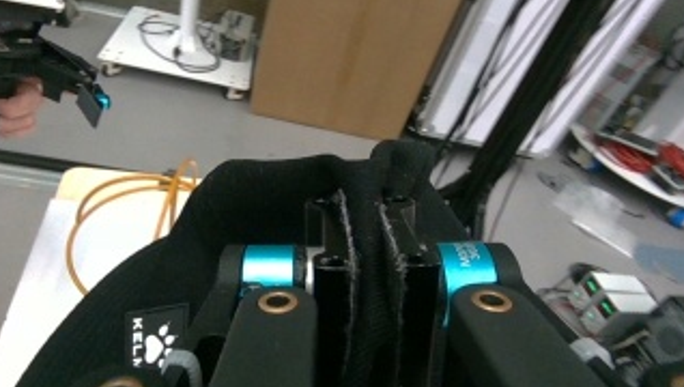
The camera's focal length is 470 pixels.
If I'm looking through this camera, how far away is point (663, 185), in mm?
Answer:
2674 mm
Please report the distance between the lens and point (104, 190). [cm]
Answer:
67.4 cm
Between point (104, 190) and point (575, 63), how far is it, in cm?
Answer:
122.3 cm
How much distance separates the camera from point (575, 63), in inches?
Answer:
51.9 in
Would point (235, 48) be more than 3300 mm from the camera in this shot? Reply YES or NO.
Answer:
NO
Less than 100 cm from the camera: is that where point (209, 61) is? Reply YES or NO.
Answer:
NO
